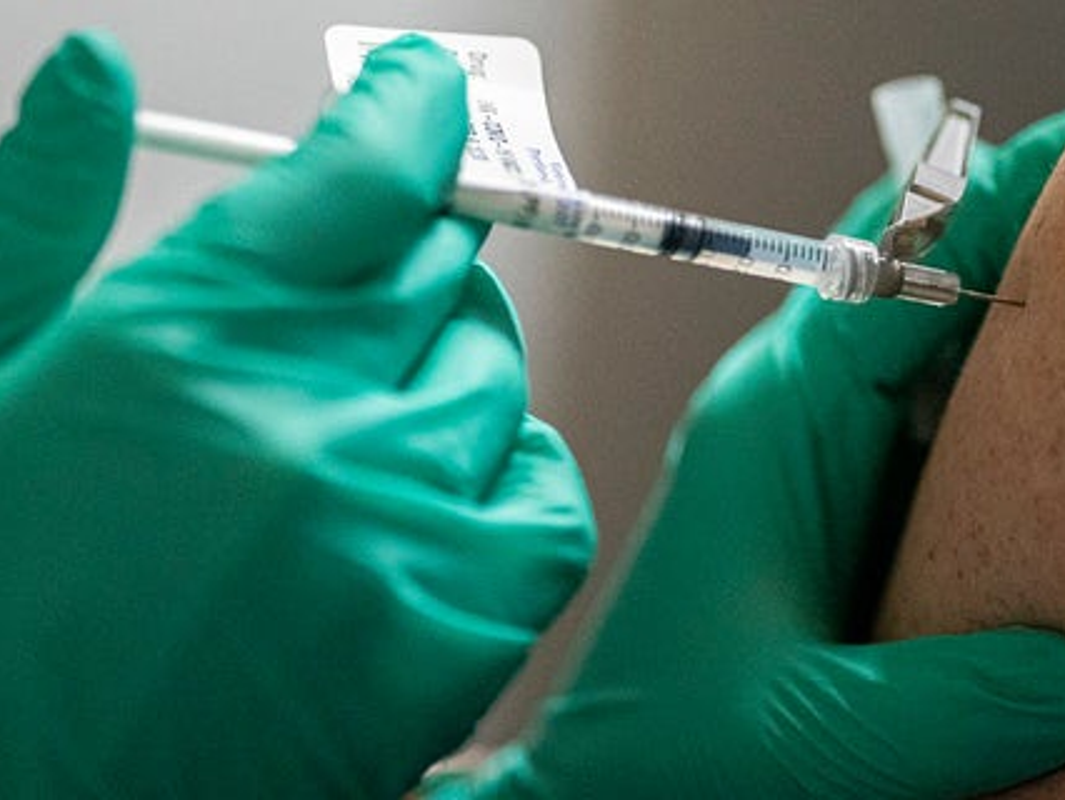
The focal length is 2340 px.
distance camera to the syringe: 357 mm
camera range to the white label at [491, 106]: 368 mm
straight-line distance the surface at [436, 221] to the white label at [491, 106]: 30 mm
depth reading for the surface at [436, 221]: 346 mm
the syringe barrel range from camera: 360 mm
distance from camera to the surface at [58, 453]: 324 mm
the surface at [561, 551] depth from viewpoint: 351 mm
lens-to-surface at [498, 91] distance: 370 mm
